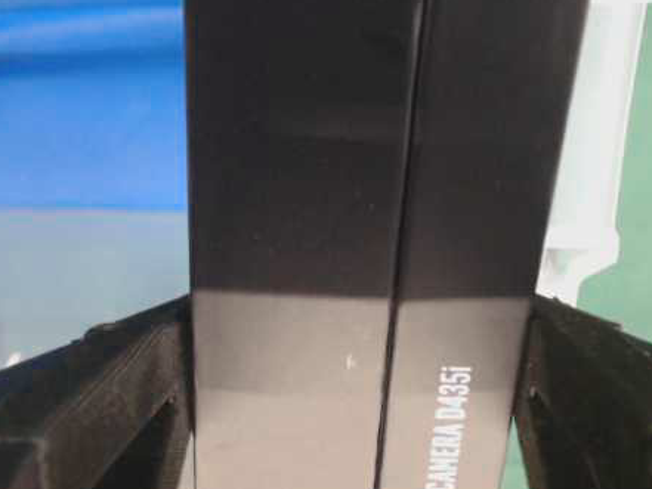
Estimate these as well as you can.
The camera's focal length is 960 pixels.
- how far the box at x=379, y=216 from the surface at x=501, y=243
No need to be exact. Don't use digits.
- eighteen millimetres
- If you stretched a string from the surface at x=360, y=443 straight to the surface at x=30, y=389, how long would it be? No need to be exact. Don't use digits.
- sixty-three millimetres
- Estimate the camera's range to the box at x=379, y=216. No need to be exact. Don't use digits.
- one hundred thirty-six millimetres
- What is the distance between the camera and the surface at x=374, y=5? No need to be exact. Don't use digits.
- one hundred twenty millimetres
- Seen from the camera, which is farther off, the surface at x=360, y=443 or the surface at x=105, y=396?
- the surface at x=360, y=443
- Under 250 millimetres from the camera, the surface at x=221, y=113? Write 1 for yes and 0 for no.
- 1
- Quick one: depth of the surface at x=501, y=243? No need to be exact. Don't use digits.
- one hundred thirty-eight millimetres
